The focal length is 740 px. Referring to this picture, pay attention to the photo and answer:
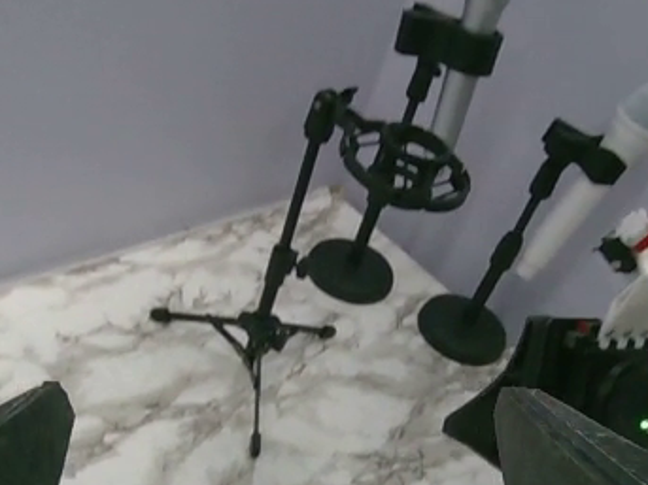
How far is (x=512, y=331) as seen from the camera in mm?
933

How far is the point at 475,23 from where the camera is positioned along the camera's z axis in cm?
71.2

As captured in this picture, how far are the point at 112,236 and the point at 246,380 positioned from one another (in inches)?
9.21

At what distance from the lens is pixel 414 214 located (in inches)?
39.80

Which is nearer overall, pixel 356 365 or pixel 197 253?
pixel 356 365

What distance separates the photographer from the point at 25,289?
75.2cm

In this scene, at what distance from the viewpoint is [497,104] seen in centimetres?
87.9

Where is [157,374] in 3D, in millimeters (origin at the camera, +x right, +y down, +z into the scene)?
(-162, 129, 711)

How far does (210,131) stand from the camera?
83.8cm

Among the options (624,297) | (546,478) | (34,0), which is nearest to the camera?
(546,478)

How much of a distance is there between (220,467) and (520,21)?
1.868ft

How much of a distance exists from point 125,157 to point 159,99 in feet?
0.233

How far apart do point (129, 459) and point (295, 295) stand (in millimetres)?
297

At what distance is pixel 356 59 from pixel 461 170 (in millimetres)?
434

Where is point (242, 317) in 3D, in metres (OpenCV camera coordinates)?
(-0.080, 0.075, 0.722)

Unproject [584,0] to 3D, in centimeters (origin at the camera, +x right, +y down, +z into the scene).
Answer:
(26.6, -24.5, 78.0)

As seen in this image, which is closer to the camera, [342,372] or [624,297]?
[624,297]

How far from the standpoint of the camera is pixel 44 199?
28.89 inches

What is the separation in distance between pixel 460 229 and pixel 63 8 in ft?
1.776

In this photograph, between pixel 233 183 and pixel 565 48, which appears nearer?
pixel 565 48

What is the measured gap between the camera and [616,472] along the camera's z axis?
0.094 meters

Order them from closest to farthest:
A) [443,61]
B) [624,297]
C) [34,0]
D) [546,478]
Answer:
[546,478]
[624,297]
[34,0]
[443,61]

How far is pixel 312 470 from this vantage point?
0.672 meters
